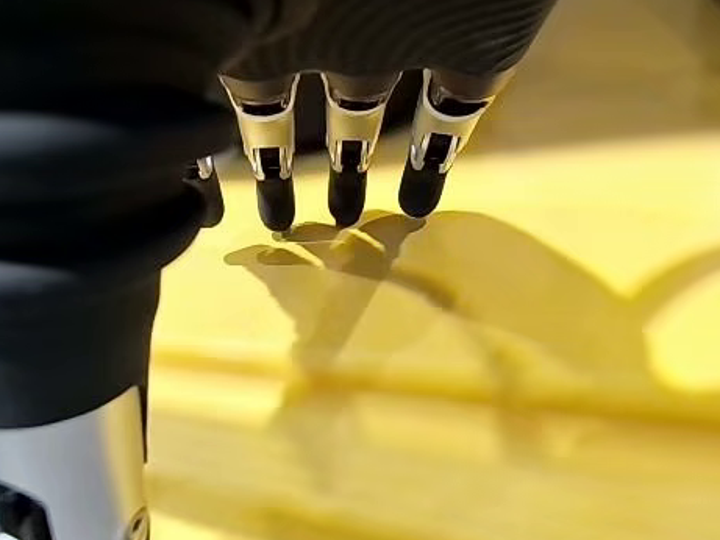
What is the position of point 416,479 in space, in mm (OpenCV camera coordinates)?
(17, 63, 145)

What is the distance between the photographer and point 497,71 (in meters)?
0.11

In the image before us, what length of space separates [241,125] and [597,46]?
0.519 feet

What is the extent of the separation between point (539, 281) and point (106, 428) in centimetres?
13.7

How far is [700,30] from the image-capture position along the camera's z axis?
0.21m

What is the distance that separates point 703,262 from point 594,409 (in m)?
0.06

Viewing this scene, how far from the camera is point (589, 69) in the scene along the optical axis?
21.4cm

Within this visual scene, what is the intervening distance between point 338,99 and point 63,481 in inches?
4.50

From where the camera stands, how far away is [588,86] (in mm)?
210

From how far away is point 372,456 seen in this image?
150 mm

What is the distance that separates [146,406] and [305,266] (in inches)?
4.66

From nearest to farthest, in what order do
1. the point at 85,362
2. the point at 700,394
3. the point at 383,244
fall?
the point at 85,362, the point at 700,394, the point at 383,244

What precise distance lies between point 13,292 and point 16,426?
0.077 ft

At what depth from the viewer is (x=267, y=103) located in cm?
13.7

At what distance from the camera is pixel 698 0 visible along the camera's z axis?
217 mm

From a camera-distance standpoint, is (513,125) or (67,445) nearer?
(67,445)

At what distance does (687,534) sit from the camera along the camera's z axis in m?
0.12

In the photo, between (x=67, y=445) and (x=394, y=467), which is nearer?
(x=67, y=445)

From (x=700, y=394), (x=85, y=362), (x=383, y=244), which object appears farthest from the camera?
(x=383, y=244)

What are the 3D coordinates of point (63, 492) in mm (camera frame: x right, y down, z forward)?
(-44, 33, 68)

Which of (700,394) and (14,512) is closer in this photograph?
(14,512)

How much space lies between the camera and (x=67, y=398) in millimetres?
60

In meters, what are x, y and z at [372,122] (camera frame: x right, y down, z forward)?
(0.003, -0.043, 0.148)
